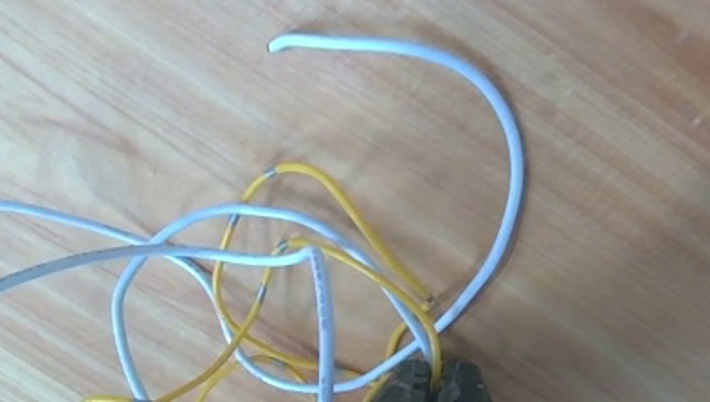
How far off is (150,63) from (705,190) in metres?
0.097

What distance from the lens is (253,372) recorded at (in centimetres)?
17.1

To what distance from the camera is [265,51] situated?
134 mm

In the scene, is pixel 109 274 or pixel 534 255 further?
pixel 109 274

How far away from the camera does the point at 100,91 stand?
15.5 cm

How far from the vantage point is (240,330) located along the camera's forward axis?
0.166 metres

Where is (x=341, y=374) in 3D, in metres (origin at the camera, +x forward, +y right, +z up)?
(0.160, -0.003, -0.036)

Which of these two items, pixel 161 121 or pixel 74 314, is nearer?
pixel 161 121

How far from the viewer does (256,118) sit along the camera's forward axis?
0.463 feet

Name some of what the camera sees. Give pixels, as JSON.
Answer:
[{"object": "white cable", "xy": [397, 44]}, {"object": "yellow cable", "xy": [355, 222]}]

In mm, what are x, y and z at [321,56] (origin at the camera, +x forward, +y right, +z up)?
(130, -5, 23)

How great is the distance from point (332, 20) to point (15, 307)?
0.122 metres

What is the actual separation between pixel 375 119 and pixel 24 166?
0.279ft

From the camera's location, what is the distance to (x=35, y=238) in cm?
18.4

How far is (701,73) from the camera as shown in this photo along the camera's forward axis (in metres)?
0.103

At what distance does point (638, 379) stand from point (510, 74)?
58 millimetres

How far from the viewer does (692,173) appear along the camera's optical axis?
11.0cm

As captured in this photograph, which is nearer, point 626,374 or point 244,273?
point 626,374
